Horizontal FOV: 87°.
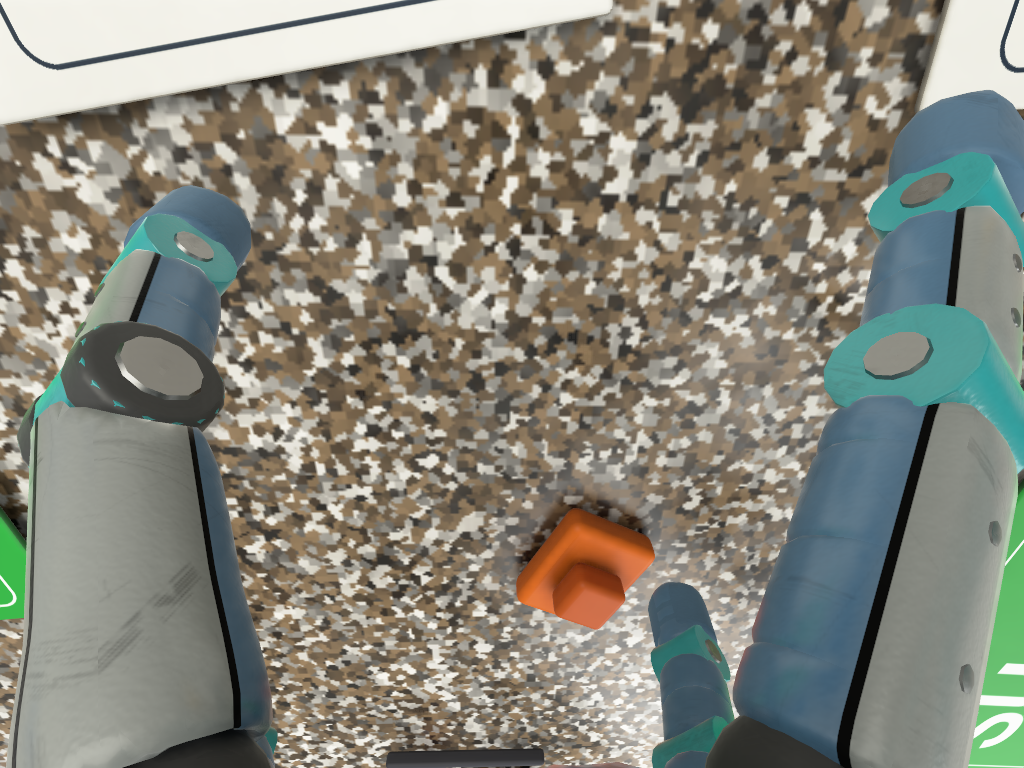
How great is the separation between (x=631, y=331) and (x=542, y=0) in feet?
0.32

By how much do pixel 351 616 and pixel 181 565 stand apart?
0.734ft

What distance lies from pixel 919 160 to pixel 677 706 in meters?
0.11

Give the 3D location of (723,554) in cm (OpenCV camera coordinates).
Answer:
(9.2, 7.4, 23.3)

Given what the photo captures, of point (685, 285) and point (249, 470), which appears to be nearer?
point (685, 285)

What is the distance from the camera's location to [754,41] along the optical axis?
0.460ft

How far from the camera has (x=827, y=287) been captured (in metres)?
0.17

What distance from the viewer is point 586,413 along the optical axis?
19.5 centimetres

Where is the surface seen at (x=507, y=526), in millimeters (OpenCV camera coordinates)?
(-2, 59, 221)

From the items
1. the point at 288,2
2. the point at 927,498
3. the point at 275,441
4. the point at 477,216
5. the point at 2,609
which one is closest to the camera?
the point at 927,498

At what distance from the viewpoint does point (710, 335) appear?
181 millimetres

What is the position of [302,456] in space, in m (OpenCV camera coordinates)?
(-0.079, 0.027, 0.201)

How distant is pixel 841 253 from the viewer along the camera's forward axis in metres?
0.17

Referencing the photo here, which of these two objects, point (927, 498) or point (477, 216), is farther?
point (477, 216)

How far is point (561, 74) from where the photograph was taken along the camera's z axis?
0.14m

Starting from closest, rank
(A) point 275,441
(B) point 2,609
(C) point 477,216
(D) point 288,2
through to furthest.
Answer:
(D) point 288,2, (C) point 477,216, (A) point 275,441, (B) point 2,609

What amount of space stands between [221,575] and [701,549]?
0.22m

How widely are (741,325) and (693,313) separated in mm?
18

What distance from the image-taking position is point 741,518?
0.732 feet

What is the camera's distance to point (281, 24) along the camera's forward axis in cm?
13.0

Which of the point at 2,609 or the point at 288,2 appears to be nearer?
the point at 288,2

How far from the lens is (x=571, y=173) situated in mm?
155

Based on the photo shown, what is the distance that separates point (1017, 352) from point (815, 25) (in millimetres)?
125
